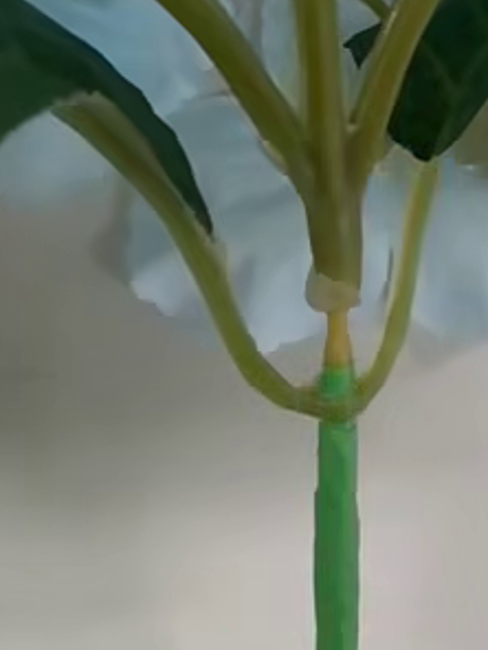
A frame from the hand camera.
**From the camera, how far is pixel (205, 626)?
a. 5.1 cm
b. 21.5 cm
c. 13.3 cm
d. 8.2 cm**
c

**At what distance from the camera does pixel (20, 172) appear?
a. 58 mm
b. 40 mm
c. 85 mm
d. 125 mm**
d

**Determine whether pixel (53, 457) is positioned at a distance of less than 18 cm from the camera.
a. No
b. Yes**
b

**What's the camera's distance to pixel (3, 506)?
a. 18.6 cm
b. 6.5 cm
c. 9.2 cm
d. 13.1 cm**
d

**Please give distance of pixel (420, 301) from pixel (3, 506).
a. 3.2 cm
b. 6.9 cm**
b

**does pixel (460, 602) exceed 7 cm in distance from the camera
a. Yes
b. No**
a

